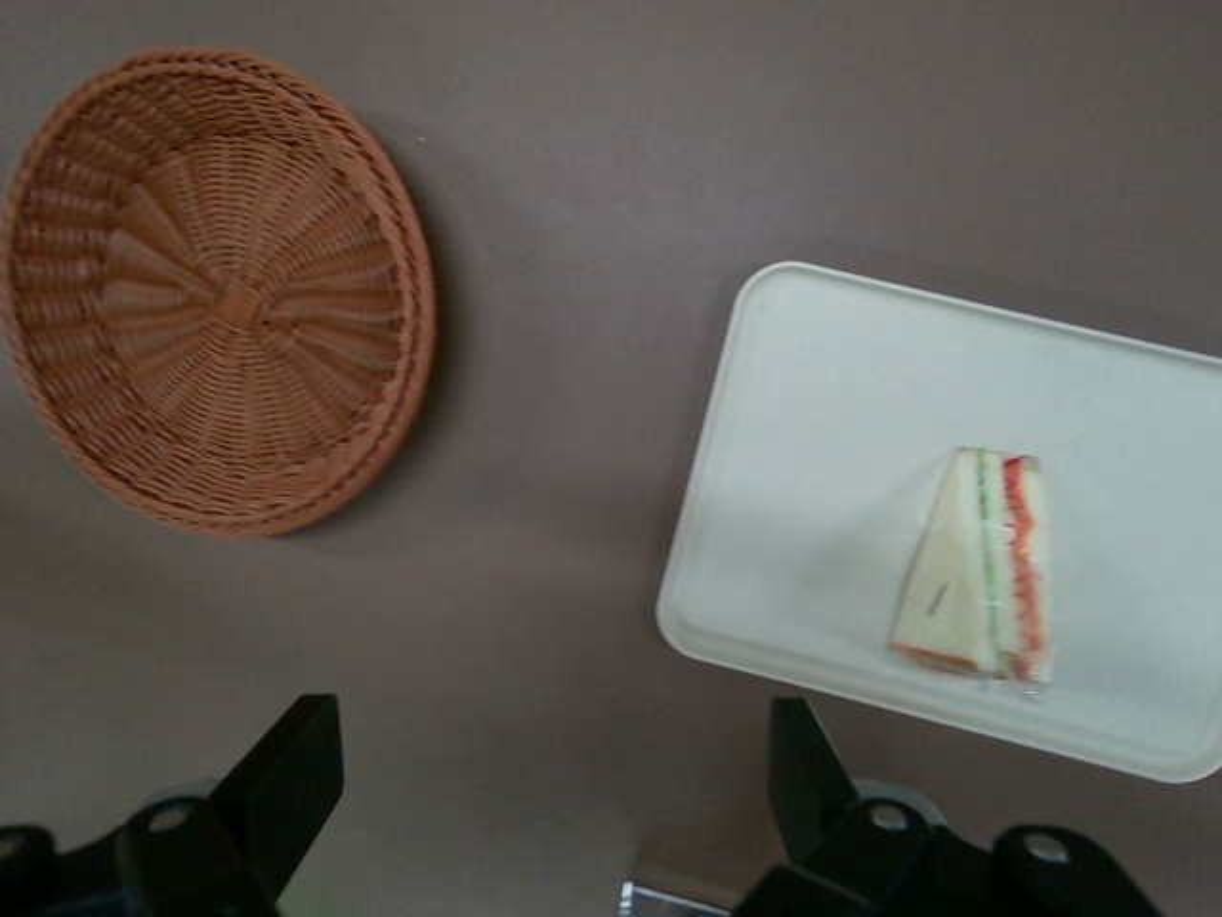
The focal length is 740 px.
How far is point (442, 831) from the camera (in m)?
0.560
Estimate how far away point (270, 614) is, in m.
0.545
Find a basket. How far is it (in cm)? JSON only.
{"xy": [214, 287], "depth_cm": 49.2}
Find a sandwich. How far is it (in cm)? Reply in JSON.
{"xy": [980, 566], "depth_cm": 41.7}
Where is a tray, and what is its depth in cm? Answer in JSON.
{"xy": [821, 421], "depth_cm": 47.4}
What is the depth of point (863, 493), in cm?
47.8
